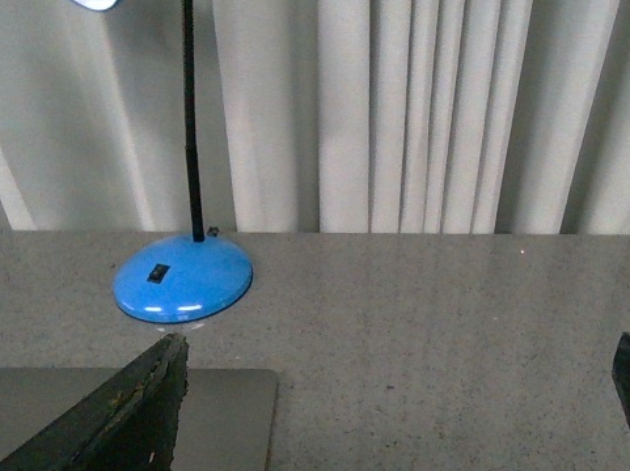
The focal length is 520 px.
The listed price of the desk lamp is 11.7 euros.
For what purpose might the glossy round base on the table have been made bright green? The glossy round base is blue, not green.
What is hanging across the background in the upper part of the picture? A pale curtain
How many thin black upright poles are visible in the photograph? One
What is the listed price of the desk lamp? 11.7 euros
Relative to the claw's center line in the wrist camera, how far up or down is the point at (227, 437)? 24.5 cm down
